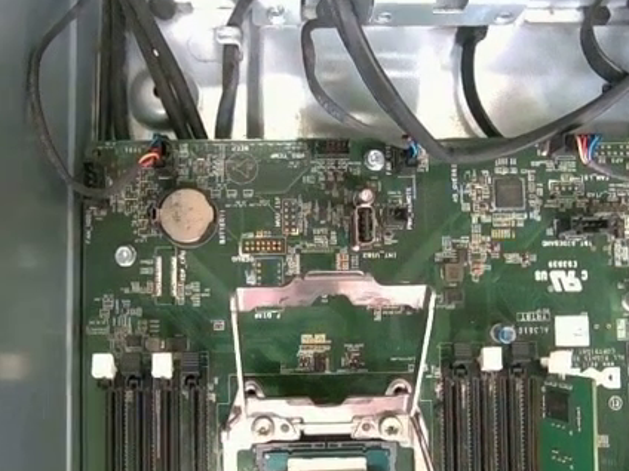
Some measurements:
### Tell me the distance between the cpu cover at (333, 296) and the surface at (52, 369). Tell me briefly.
~103 millimetres

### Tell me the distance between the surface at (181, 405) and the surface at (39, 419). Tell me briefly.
~49 millimetres

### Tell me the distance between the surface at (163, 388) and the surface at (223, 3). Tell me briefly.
~157 millimetres

